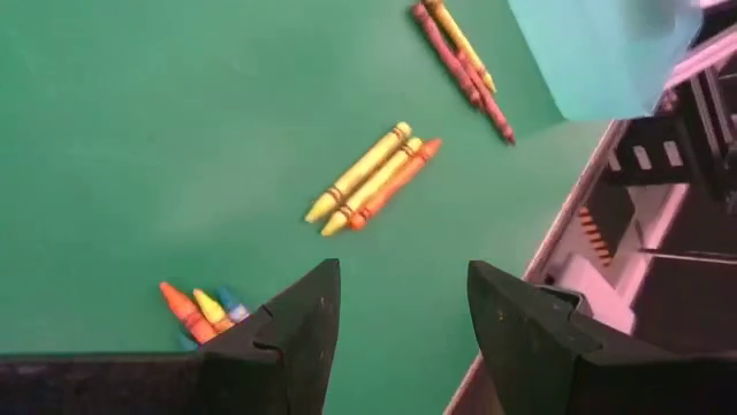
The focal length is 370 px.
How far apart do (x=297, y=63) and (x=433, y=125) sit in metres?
0.105

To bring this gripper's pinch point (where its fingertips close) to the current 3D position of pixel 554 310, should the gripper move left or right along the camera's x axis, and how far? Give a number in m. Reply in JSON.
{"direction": "right", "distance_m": 0.026}

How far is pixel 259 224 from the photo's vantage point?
19.9cm

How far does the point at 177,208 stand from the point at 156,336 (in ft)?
0.199

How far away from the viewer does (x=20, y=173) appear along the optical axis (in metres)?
0.148

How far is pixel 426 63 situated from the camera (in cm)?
26.3

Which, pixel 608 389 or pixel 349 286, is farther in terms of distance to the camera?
pixel 349 286

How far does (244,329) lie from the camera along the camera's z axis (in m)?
0.065

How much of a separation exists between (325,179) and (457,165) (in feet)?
0.360

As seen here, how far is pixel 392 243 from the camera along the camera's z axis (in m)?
0.246

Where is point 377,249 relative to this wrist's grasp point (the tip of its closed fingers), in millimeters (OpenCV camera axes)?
(-7, 6, 130)

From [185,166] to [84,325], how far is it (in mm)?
81

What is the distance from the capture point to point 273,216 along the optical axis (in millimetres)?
203

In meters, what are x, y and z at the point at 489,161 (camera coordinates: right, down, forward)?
(0.094, -0.039, 0.298)

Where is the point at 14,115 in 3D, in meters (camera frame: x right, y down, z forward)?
(-0.142, -0.038, 0.147)

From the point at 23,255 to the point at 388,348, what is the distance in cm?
19.3

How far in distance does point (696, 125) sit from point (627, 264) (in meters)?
1.924

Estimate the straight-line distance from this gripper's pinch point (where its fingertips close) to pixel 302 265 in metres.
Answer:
0.115

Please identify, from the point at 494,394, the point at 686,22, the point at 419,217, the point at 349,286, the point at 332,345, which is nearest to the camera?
the point at 332,345

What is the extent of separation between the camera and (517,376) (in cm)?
7.7

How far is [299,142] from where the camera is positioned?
21.2 centimetres

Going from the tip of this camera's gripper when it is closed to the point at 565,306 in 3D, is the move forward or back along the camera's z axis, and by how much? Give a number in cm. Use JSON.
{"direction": "back", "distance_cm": 3.4}

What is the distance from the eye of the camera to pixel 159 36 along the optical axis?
17.4cm

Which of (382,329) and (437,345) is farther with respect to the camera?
(437,345)

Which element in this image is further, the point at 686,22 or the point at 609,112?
the point at 686,22

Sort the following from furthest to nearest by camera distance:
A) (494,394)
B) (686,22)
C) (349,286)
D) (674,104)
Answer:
1. (674,104)
2. (686,22)
3. (494,394)
4. (349,286)

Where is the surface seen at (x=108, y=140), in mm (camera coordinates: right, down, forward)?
(-116, -31, 163)
